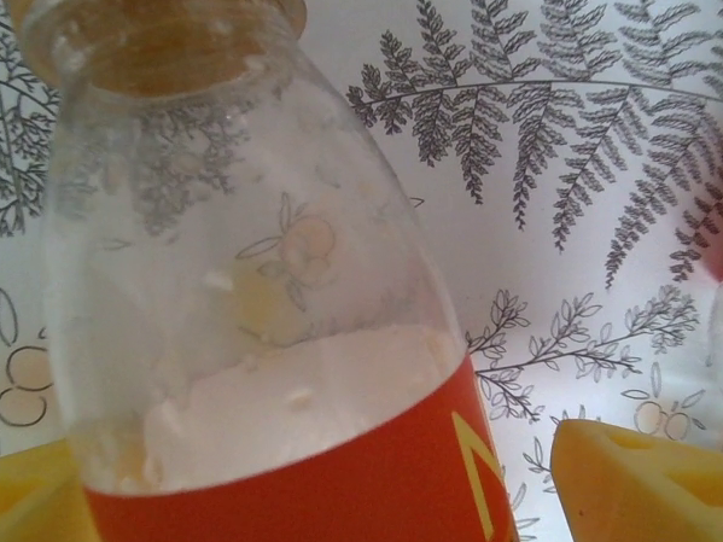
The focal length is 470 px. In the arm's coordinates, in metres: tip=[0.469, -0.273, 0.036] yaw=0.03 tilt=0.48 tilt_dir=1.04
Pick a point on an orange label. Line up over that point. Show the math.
Orange label: at (351, 493)
Going straight down, the gripper lands at: (335, 419)
Offset right in the picture ≈ -0.009 m, ignoring height (the point only appears right of the landing spot because of the viewpoint)
Offset up in the picture ≈ 0.007 m, ignoring height (the point only appears below the landing spot because of the viewpoint)
Picture right, in the arm's axes = (cos(yaw), sin(yaw)) = (cos(0.03), sin(0.03)) = (1.000, 0.030)
Picture up, in the arm's axes = (-sin(yaw), cos(yaw)) = (-0.030, 1.000)
Move = offset right · picture right + offset up · picture up = -0.009 · (1.000, 0.030) + 0.007 · (-0.030, 1.000) = (-0.009, 0.007) m
Goal = tip + move = (0.469, -0.273) + (-0.009, 0.007) = (0.460, -0.266) m
Length of the move = √((-0.009)² + 0.007²) = 0.011 m
Lined up before the move (within 0.02 m)? 0.011 < 0.02, so yes
